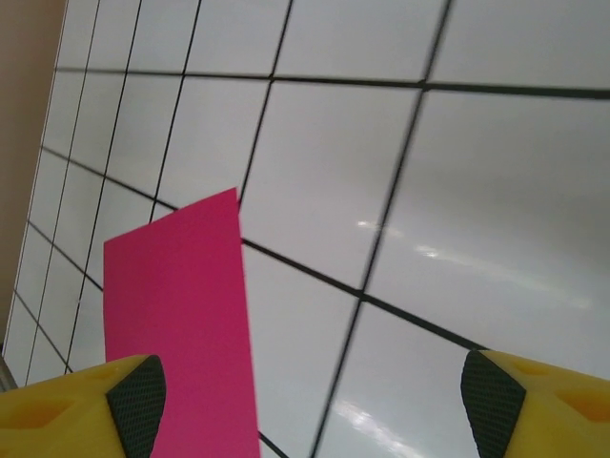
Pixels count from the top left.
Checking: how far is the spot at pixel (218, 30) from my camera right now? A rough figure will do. 27 cm.
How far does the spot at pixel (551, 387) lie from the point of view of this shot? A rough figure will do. 7 cm.
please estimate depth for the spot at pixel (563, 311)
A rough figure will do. 13 cm.
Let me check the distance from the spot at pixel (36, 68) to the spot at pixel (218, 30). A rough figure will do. 38 cm.
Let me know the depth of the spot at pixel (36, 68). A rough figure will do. 49 cm.
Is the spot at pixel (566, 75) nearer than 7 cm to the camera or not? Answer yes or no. No.
